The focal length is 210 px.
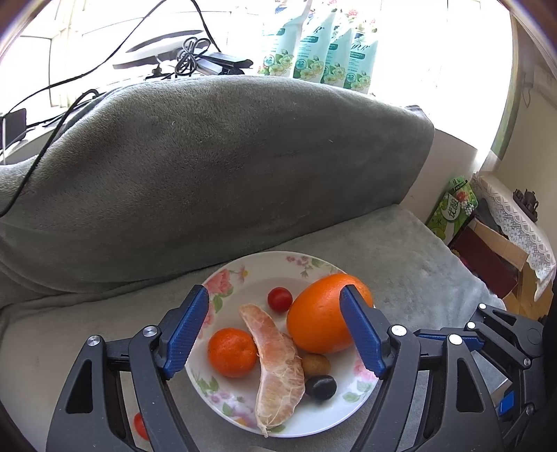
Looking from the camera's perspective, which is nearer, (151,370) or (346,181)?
(151,370)

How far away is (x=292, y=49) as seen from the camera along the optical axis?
0.256m

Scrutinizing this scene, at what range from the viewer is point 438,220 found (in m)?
0.581

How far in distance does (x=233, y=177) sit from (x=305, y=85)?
0.109m

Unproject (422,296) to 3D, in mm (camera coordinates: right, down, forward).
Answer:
(201, 89, 229)

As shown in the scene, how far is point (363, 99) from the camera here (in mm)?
193

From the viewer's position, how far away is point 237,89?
13.5 cm

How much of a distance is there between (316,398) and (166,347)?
12.5 centimetres

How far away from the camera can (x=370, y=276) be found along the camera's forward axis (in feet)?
0.825

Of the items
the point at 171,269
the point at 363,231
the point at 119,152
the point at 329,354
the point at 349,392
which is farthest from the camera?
the point at 363,231

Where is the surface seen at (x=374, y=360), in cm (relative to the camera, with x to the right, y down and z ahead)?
(3.8, 5.0, 6.5)

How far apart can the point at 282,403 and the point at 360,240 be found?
247mm

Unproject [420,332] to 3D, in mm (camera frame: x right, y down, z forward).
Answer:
(96, 67, 105)

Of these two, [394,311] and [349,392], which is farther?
[394,311]

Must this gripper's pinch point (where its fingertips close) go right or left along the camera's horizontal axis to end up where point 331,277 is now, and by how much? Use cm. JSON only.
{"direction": "right", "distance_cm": 4.7}

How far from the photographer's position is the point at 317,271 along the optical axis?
220mm

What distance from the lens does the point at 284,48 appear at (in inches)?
10.07

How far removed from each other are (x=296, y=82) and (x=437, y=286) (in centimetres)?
32.0

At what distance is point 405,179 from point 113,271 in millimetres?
452

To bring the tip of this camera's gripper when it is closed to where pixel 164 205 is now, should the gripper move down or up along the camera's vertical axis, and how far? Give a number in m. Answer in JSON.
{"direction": "up", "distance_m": 0.054}

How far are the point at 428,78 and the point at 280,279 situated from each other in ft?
6.468

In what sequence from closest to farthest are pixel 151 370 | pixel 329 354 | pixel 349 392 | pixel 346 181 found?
pixel 151 370
pixel 349 392
pixel 329 354
pixel 346 181

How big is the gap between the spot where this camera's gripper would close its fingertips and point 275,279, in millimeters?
87

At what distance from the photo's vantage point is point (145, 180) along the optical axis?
127 mm

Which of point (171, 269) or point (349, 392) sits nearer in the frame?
point (349, 392)

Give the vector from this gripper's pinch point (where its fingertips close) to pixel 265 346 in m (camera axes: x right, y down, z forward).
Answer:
(-0.007, 0.054, 0.016)

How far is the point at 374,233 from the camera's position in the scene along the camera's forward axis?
0.311 metres
